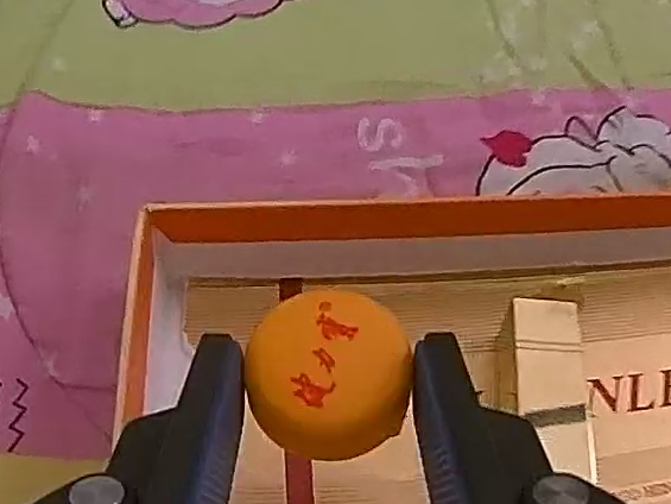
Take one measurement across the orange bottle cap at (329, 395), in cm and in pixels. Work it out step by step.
True span ~ 3.1 cm
Endpoints: (329, 287), (329, 461)
Apparent span = 461 - 287 = 174 px
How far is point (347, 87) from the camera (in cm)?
26.1
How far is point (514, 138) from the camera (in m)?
0.244
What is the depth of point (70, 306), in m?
0.195
